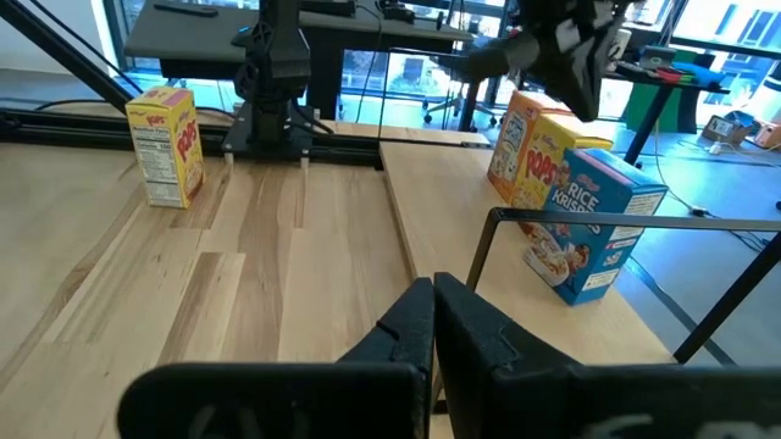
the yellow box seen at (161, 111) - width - 0.070 m
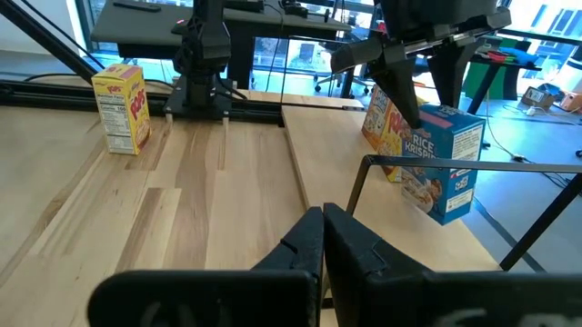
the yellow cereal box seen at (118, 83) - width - 0.071 m
